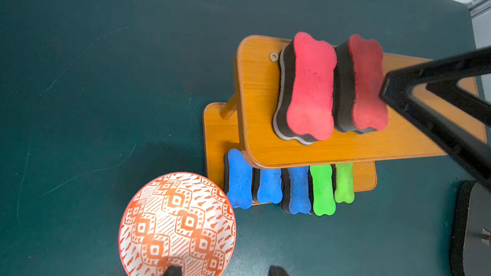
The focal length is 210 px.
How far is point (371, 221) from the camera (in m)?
0.353
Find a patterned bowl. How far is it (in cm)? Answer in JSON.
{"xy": [178, 219], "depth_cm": 25.2}
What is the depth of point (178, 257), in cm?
24.0
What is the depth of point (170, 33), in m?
0.288
